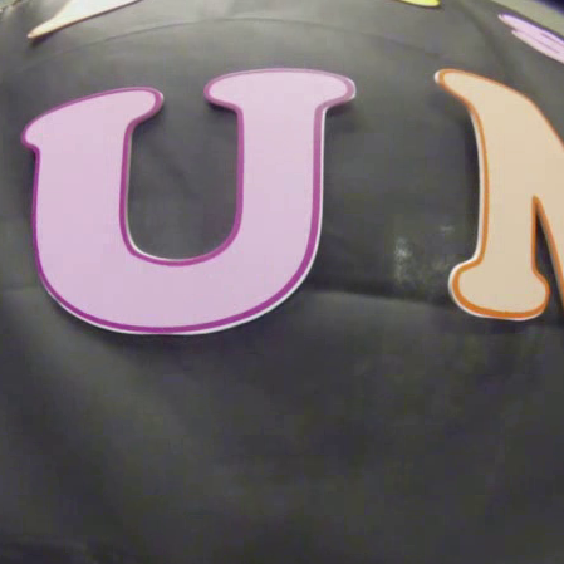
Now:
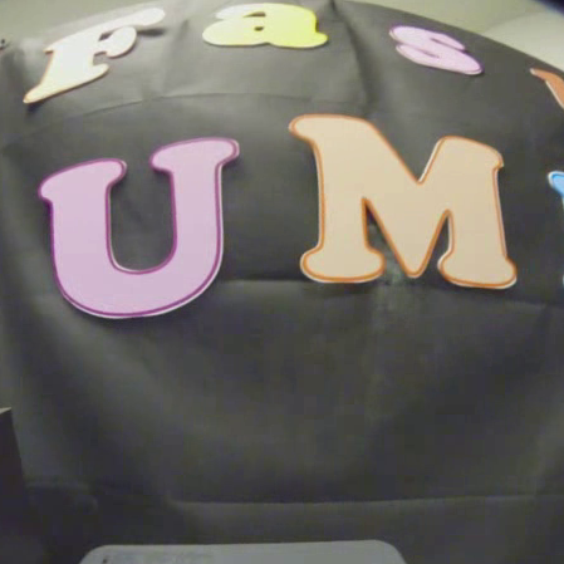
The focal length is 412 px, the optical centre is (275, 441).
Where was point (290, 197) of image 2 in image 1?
[430, 178]
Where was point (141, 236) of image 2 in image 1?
[178, 204]
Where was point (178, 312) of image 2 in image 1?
[237, 331]
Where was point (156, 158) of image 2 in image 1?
[215, 88]
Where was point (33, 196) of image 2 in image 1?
[15, 143]
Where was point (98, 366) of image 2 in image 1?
[102, 403]
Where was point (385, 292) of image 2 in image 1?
[534, 334]
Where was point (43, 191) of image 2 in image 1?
[29, 134]
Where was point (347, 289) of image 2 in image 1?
[493, 326]
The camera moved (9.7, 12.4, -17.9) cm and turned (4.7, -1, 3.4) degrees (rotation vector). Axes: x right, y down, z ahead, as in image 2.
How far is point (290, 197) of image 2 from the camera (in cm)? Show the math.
Same point in image 1: (430, 178)
Lens distortion: too large to triangulate
Estimated depth ~ 45.0 cm
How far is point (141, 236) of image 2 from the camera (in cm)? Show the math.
Same point in image 1: (178, 204)
Lens distortion: too large to triangulate
Estimated depth ~ 47.6 cm
